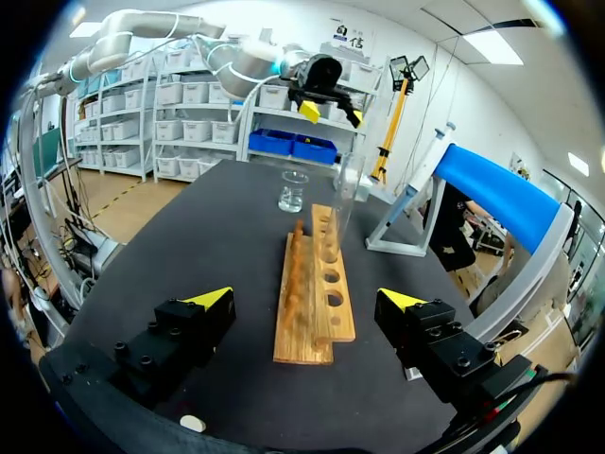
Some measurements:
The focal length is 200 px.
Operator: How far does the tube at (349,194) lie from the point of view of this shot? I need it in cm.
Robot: That's 19.0 cm.
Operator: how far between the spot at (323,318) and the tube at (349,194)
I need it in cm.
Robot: Estimated: 11.9 cm.
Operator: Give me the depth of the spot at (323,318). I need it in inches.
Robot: Somewhere near 6.4 in.
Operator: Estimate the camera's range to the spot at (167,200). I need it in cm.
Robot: The camera is 169.5 cm from the spot at (167,200).
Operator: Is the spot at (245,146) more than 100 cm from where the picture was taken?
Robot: Yes.
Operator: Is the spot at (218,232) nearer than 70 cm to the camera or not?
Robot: Yes.
